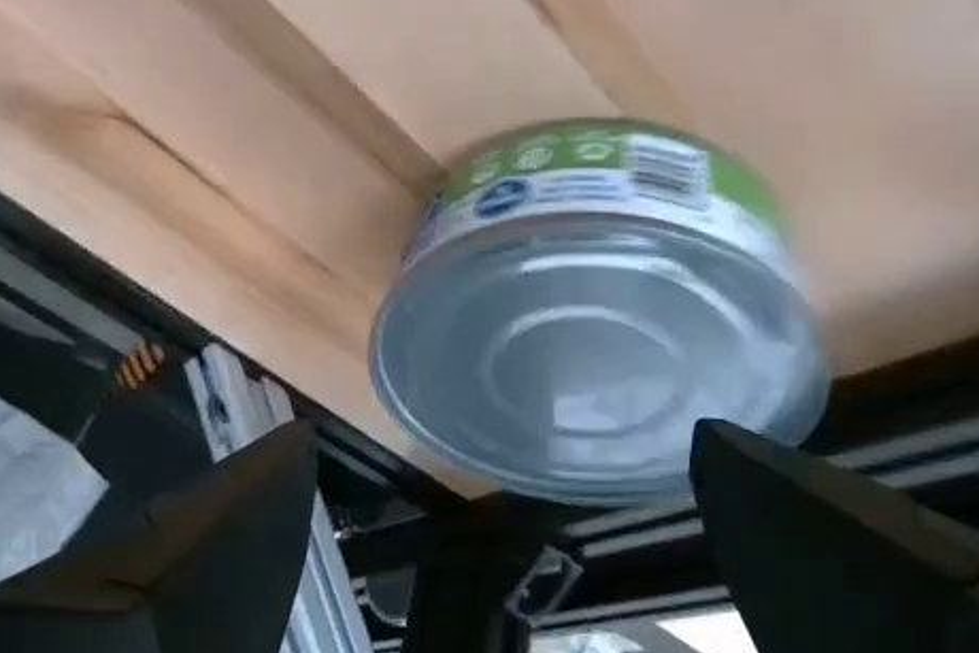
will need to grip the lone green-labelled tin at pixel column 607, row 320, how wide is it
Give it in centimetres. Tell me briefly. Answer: About 8.2 centimeters across.
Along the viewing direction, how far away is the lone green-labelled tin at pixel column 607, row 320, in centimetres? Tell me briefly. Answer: Looks like 12.6 centimeters.
